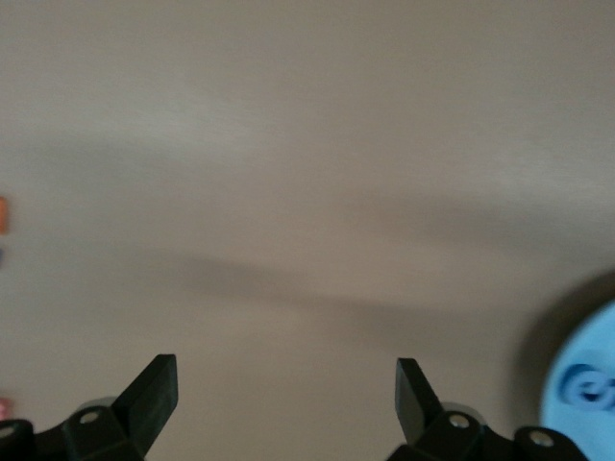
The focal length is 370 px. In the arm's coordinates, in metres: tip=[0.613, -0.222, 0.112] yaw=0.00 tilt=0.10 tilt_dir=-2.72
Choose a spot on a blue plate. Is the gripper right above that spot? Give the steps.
Blue plate: pixel (587, 351)
Spot straight below the gripper: (311, 297)
Gap right in the image: about 0.195 m
Gap up in the image: about -0.039 m
Image right, in the arm's axes = (cos(yaw), sin(yaw)) = (cos(0.00), sin(0.00)) = (1.000, 0.000)
Image up, in the arm's axes = (-sin(yaw), cos(yaw)) = (0.000, 1.000)
Move = gap right * image right + gap up * image up = 0.195 * (1.000, 0.000) + (-0.039) * (0.000, 1.000) = (0.195, -0.039) m
New position = tip + move = (0.613, -0.222) + (0.195, -0.039) = (0.808, -0.261) m
Length of the move = sqrt(0.195^2 + (-0.039)^2) = 0.199 m
Lined up (within 0.02 m)? 0.199 >= 0.02, so no
